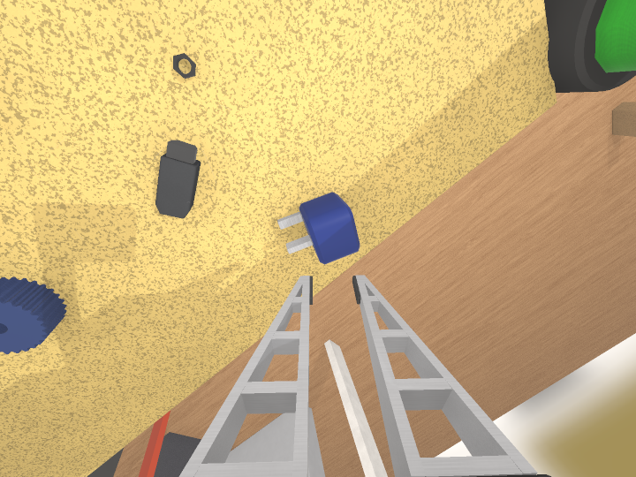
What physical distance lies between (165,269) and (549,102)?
1.060 feet

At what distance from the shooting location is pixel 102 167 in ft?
0.47

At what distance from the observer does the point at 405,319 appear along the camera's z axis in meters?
1.66

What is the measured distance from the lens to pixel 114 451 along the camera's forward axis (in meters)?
0.27

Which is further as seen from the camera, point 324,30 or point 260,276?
point 260,276

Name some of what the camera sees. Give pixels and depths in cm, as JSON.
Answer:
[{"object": "plug", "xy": [324, 228], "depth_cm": 15.2}, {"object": "nut", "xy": [177, 67], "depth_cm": 12.7}, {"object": "gear", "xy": [26, 314], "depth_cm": 15.3}]

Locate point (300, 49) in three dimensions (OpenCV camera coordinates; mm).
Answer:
(-10, -107, 139)

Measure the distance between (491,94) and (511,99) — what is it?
0.02 metres

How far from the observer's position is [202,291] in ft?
0.65

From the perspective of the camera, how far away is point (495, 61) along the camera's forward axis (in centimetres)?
16.8

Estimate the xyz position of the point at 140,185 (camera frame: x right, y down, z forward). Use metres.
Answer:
(-0.111, -0.033, 0.153)

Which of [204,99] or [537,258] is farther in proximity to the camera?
[537,258]

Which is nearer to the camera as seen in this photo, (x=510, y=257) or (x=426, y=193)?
(x=426, y=193)

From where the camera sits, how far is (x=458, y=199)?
50.51 inches

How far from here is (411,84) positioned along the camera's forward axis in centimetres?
16.2

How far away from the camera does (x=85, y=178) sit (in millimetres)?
144

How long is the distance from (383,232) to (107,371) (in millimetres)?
270

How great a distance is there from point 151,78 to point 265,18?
0.223ft
